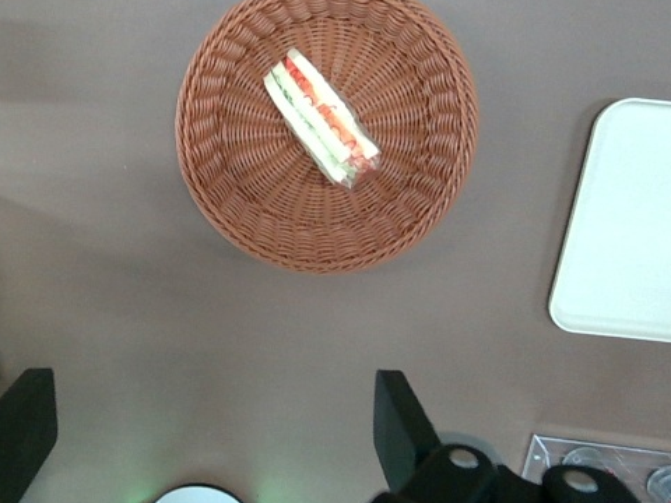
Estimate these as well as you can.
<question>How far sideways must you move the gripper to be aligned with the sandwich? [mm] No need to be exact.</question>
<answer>right: 70 mm</answer>
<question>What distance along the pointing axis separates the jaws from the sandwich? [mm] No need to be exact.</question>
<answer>336 mm</answer>
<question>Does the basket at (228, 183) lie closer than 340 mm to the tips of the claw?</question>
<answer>no</answer>
